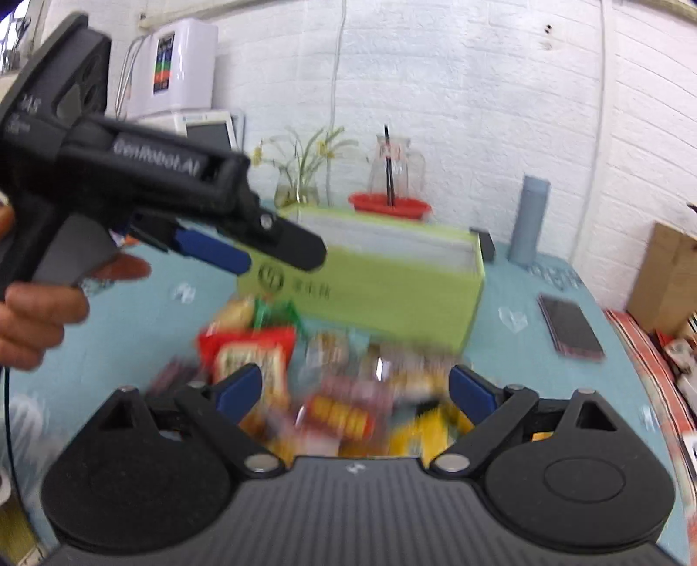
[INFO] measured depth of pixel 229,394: 9.8 cm.
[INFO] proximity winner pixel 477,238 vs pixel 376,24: Pixel 477,238.
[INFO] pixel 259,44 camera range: 74.5 cm.
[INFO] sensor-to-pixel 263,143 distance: 78.9 cm.
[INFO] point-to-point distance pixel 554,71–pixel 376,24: 46.4 cm.
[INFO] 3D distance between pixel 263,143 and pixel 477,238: 64.2 cm.
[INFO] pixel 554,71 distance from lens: 53.9 cm.
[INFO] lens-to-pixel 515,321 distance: 41.7 cm.
